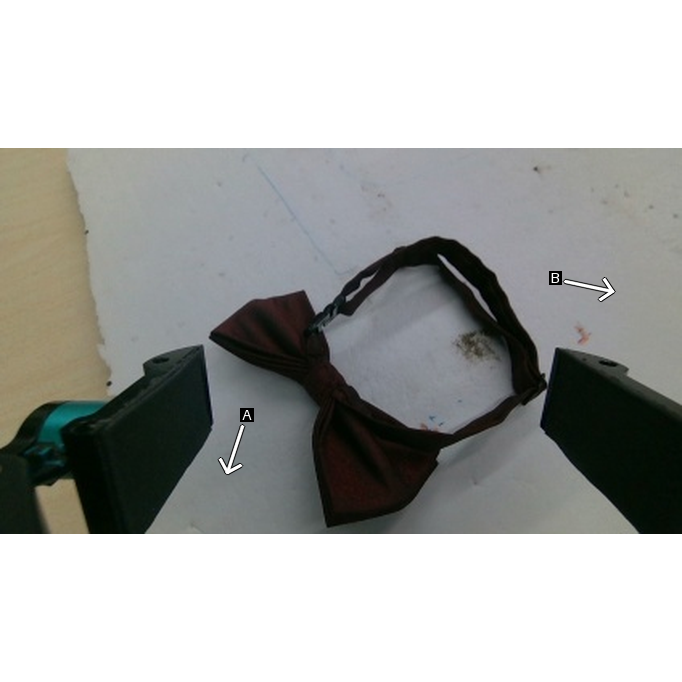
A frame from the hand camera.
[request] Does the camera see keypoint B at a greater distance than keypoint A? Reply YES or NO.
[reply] YES
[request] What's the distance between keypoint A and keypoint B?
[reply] 22.6cm
